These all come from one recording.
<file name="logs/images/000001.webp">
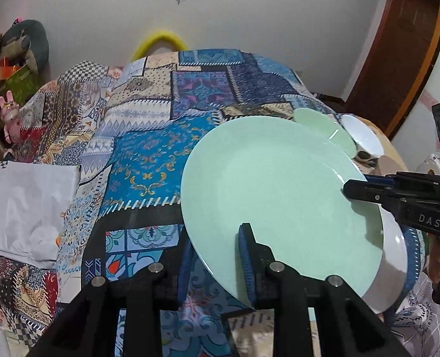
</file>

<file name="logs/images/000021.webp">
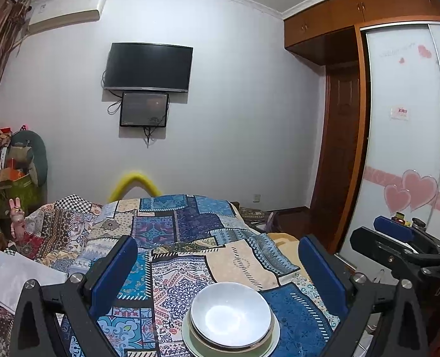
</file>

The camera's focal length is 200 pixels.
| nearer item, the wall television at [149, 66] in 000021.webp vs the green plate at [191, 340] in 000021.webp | green plate |
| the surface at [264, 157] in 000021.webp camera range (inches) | 81.5 |
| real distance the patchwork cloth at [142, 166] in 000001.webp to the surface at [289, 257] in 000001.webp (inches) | 9.3 |
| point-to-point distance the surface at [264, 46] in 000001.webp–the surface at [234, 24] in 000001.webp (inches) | 13.1 |
